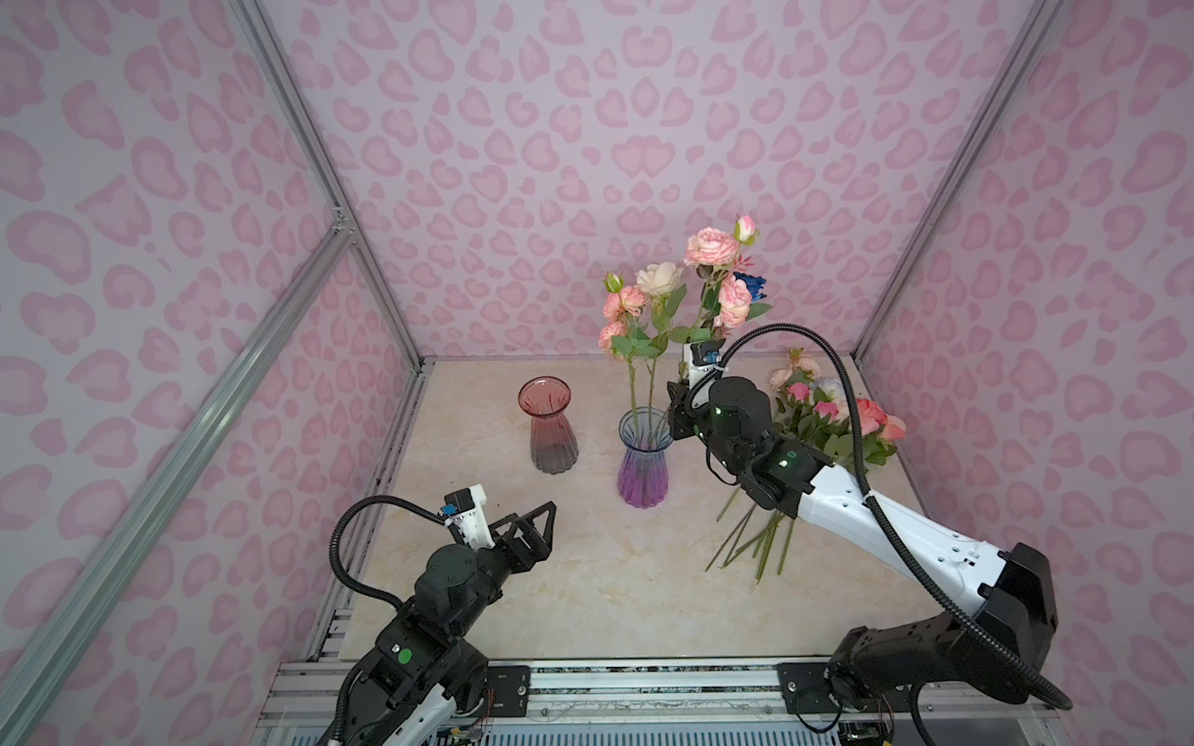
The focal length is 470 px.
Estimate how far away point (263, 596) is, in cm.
75.6
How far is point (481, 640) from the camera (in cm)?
80.7
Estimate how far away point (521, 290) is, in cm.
111.4
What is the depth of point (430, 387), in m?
1.192
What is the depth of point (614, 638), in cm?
80.7
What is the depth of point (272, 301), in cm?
77.4
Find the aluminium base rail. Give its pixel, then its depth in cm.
(286, 692), 77.8 cm
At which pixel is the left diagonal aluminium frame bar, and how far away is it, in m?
(298, 295), 0.786 m
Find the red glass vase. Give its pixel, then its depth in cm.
(554, 449), 93.9 cm
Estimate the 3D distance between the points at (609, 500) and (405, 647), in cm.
49.7
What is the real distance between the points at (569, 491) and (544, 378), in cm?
26.0
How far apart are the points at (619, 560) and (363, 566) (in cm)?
49.8
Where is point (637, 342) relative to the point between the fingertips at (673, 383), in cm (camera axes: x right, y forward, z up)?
-5.9, -0.3, 6.7
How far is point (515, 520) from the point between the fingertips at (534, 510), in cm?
9.3
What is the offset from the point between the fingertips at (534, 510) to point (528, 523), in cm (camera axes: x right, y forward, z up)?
0.9, -9.5, 0.5
